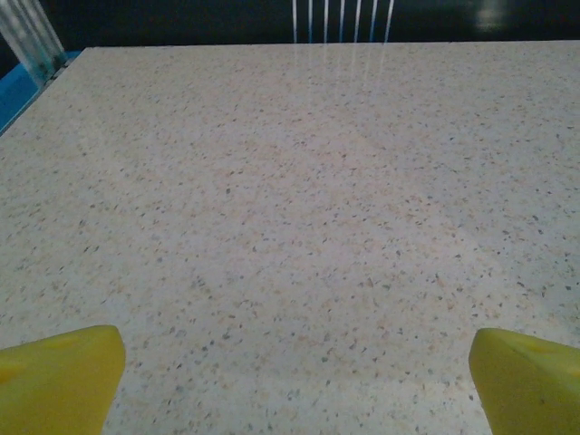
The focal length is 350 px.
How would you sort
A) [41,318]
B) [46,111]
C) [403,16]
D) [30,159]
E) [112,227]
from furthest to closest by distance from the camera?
[403,16] → [46,111] → [30,159] → [112,227] → [41,318]

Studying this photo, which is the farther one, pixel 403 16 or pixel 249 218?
pixel 403 16

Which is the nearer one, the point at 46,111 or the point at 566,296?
the point at 566,296

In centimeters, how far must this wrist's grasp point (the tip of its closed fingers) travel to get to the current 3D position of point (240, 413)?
9.5

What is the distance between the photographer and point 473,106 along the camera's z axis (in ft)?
1.05

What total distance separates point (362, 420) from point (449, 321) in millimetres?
70

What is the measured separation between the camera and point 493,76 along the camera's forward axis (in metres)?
0.35

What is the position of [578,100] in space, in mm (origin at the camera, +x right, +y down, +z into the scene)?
(263, -107, 319)

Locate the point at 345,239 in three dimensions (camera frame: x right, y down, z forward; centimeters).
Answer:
(3.6, 1.5, 22.7)

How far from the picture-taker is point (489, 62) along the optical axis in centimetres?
36.9

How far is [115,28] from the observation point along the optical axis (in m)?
0.44

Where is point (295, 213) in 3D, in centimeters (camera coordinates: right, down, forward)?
(0.4, -0.2, 24.4)

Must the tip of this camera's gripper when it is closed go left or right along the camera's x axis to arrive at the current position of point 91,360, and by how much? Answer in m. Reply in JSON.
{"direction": "left", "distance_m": 0.047}

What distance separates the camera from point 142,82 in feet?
1.22

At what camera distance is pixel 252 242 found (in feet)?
0.75

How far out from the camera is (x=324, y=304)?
19.9 cm

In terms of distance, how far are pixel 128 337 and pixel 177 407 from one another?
48mm

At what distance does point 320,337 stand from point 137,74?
0.35m

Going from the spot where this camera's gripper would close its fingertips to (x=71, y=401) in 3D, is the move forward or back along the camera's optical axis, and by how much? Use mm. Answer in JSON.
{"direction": "back", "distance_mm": 19}

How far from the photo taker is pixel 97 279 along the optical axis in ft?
0.71

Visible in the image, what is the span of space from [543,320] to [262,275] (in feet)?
0.51

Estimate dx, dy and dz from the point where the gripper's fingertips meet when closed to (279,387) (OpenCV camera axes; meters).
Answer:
(-0.006, 0.049, 0.078)

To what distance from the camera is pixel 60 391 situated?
0.232ft

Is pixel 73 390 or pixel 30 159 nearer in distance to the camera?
pixel 73 390

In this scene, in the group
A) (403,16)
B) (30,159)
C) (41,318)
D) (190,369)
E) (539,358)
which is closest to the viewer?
(539,358)

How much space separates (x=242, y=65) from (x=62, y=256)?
26.8 cm
